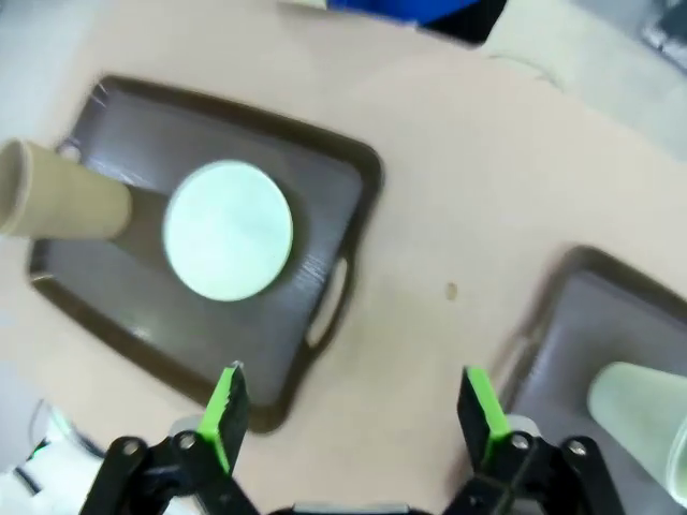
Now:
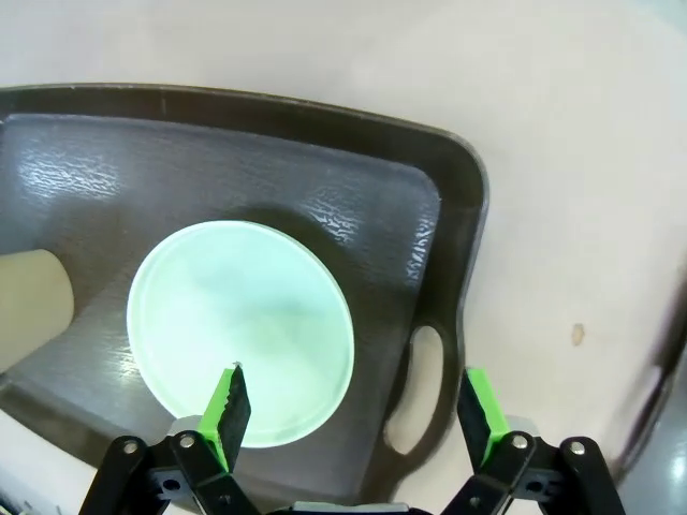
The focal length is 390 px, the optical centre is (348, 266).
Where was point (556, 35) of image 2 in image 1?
[458, 99]
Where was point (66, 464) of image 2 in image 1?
[65, 351]
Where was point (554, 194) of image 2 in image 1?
[438, 193]
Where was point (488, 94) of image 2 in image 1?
[404, 131]
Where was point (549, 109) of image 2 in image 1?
[442, 143]
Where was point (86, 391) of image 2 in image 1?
[111, 283]
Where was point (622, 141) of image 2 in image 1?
[495, 166]
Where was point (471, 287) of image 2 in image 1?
[376, 243]
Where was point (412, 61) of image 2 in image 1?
[362, 108]
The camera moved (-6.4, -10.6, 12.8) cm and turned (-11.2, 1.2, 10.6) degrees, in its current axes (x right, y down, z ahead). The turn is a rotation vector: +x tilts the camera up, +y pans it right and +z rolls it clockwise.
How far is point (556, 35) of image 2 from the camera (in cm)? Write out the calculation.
In image 1: (458, 99)
Lens distortion: too large to triangulate
Depth by eye ~ 18.5 cm
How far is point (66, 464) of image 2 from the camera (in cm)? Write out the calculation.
In image 1: (65, 351)
Lens distortion: too large to triangulate
Depth by eye ~ 28.6 cm
